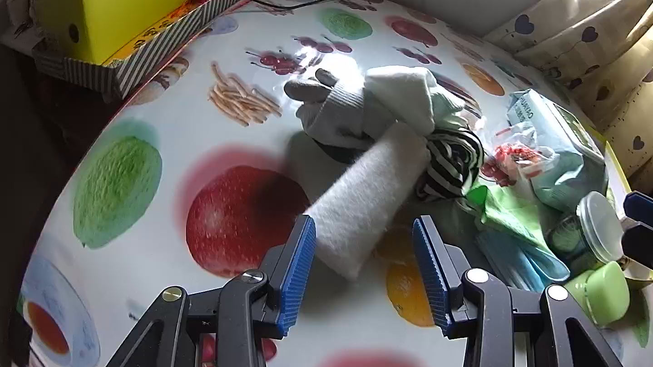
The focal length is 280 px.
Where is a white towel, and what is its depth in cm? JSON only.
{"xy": [357, 209], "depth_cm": 15.3}
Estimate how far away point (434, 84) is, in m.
0.192
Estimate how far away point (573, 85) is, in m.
0.571
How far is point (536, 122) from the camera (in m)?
0.270
